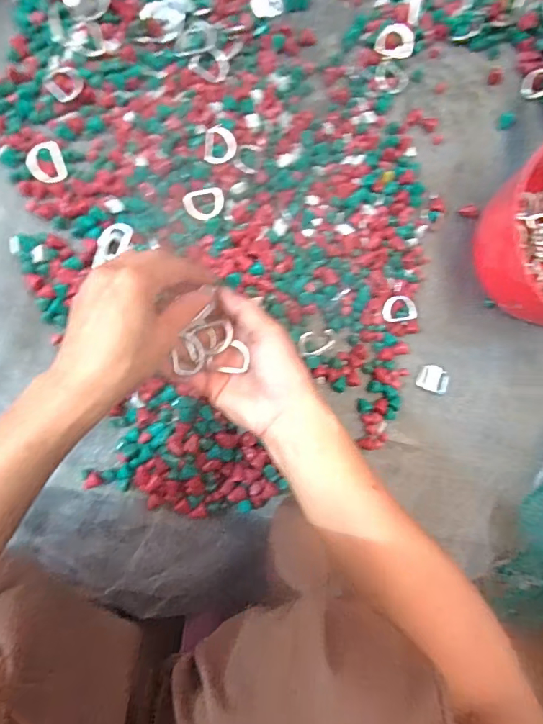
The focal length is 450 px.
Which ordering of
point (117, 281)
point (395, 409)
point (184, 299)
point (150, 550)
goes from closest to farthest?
point (117, 281)
point (184, 299)
point (150, 550)
point (395, 409)

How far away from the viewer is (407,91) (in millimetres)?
468

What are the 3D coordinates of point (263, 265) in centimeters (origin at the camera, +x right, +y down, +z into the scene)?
(-0.8, -9.2, 42.4)

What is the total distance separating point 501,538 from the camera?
1.498ft

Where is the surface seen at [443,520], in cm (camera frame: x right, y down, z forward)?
(17.3, 16.0, 45.0)

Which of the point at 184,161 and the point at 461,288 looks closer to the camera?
the point at 184,161

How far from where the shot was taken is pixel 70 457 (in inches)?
16.33

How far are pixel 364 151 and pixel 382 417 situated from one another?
272mm

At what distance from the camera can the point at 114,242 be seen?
0.40 m

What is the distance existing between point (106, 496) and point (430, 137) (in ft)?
1.61

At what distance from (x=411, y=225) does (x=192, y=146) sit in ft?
0.76

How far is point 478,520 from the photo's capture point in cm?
45.6

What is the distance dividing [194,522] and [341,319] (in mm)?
248

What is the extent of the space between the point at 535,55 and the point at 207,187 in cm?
39.0

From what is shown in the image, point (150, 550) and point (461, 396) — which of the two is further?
point (461, 396)

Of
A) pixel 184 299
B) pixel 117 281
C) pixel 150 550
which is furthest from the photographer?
pixel 150 550

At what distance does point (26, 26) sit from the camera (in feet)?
1.34

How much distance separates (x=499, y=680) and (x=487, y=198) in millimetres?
423

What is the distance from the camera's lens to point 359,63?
0.46 m

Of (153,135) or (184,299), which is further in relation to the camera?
(153,135)

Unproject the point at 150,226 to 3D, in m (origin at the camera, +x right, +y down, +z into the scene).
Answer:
(-0.113, -0.128, 0.418)

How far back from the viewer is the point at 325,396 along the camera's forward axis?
459 mm

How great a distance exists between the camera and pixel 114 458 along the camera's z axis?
1.384 ft
